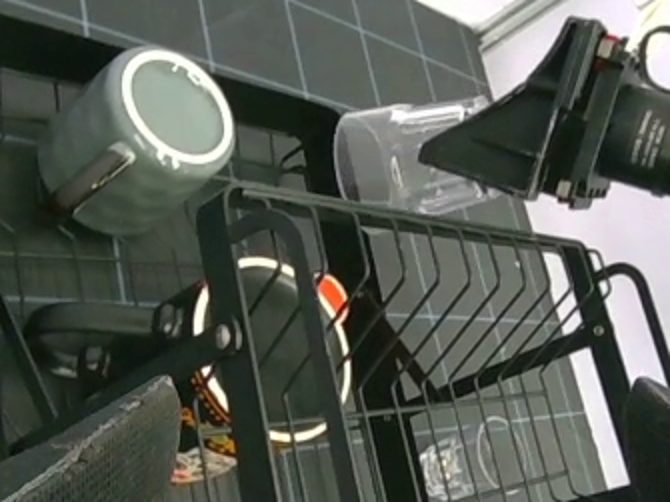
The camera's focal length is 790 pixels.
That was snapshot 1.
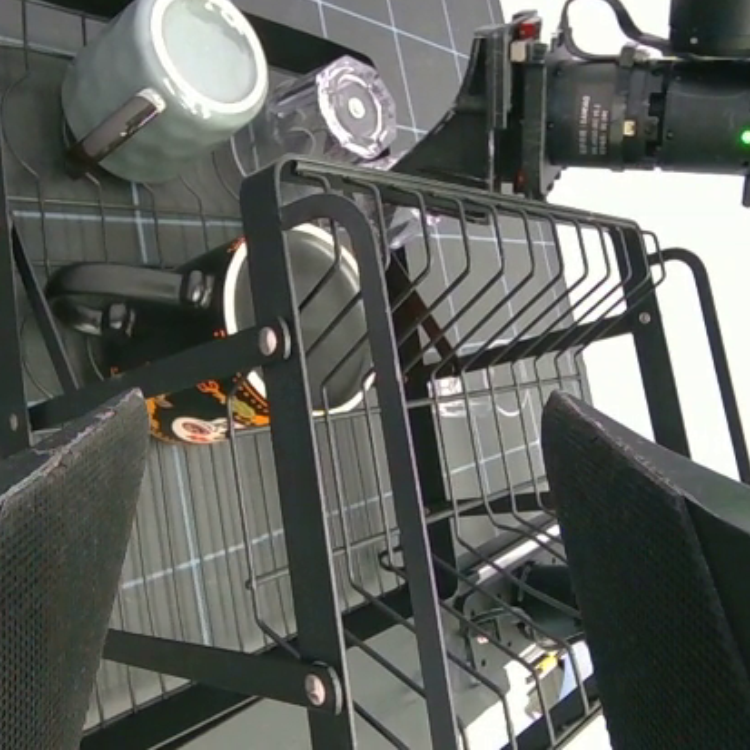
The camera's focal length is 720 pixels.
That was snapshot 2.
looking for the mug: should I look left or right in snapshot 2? Left
